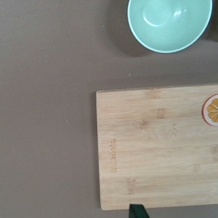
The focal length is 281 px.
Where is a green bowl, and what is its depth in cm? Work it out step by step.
Pixel: (169, 7)
Edges: (127, 9), (211, 9)
Size in the image = 211 - 127 = 84 px
Actual size ≈ 11.8 cm
Distance = focal length · actual size / size in the image = 281 · 11.8 / 84 = 39.5 cm
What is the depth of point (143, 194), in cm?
53.6
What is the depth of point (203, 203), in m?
0.542
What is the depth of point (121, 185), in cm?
53.1
